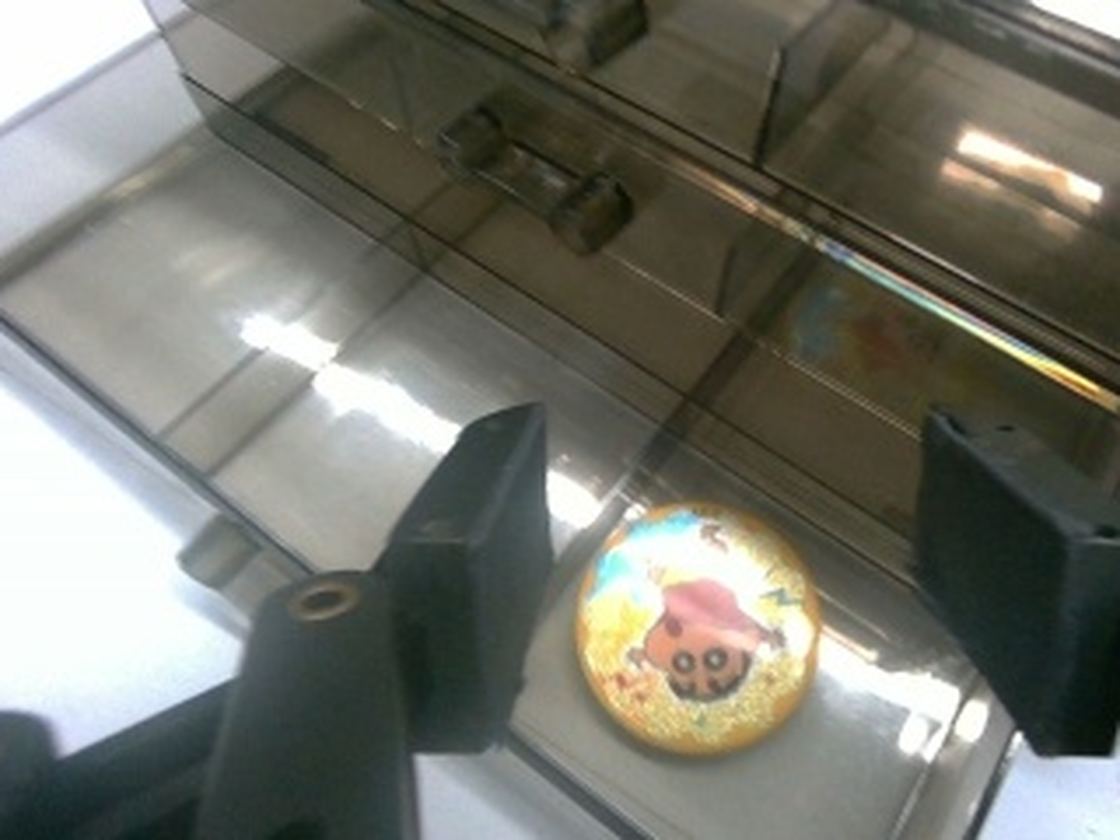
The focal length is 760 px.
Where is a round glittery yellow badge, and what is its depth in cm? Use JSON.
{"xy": [698, 610], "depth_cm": 14.1}
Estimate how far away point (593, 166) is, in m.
0.123
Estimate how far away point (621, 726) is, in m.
0.137
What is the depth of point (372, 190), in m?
0.189
